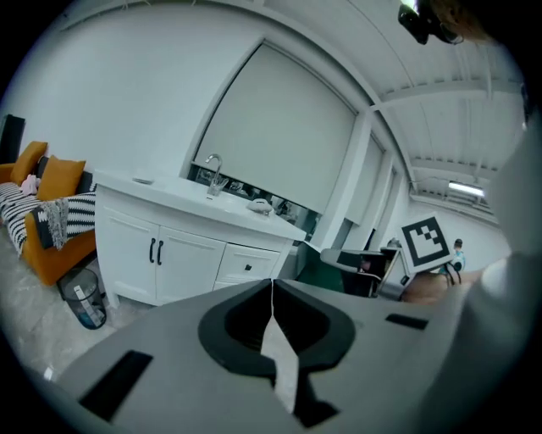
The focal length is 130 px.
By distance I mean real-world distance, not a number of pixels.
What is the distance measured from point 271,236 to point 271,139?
991 millimetres

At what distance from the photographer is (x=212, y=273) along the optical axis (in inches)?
22.54

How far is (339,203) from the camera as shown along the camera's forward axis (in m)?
1.46

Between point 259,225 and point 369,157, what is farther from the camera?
point 369,157

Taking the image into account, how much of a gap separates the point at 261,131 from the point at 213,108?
18.84 inches

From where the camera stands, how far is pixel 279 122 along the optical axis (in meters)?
1.11

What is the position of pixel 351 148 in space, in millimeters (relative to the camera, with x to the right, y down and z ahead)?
(1098, -919, 1438)

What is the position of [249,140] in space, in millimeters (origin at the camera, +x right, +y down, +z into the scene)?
(-194, -707, 1071)

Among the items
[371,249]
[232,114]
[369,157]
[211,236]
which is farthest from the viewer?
[371,249]

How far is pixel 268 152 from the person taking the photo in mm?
1166

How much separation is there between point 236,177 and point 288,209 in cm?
89.5

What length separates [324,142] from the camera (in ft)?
4.42

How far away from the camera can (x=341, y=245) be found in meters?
2.24

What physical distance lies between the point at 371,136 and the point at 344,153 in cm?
90.6

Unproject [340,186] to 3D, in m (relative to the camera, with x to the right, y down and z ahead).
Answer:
(0.891, -0.383, 1.500)

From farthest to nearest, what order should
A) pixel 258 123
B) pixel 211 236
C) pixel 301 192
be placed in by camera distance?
pixel 301 192
pixel 258 123
pixel 211 236

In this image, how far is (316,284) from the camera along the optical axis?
3.114 feet

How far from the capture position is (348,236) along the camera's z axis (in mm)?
2189

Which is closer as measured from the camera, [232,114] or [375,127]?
[232,114]

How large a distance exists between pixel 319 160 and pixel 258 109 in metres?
0.87

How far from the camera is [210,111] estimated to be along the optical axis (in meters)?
0.82

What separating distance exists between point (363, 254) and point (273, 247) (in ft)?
1.73

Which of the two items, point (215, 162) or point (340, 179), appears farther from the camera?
point (340, 179)
